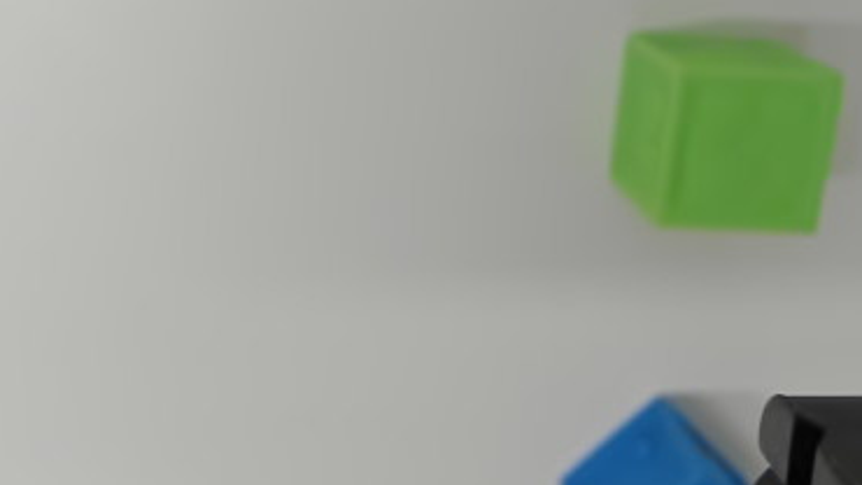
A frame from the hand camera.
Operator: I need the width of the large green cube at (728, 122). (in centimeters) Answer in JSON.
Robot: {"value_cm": 7.0}
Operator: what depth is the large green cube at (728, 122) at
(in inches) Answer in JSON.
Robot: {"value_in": 15.2}
